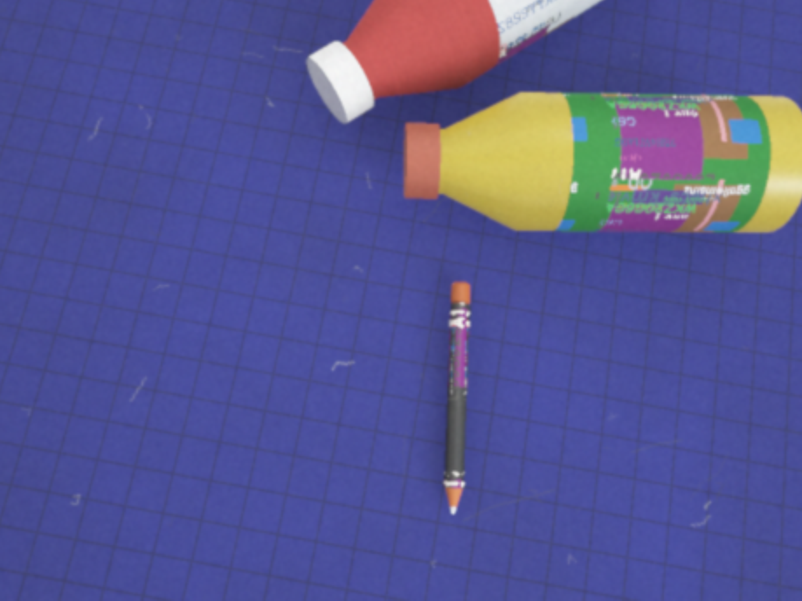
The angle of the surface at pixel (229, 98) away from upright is 90 degrees.
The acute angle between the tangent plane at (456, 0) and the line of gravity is 72 degrees.
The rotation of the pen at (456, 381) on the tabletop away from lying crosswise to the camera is 87 degrees.
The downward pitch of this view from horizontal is 77 degrees.
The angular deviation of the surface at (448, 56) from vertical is 29 degrees.
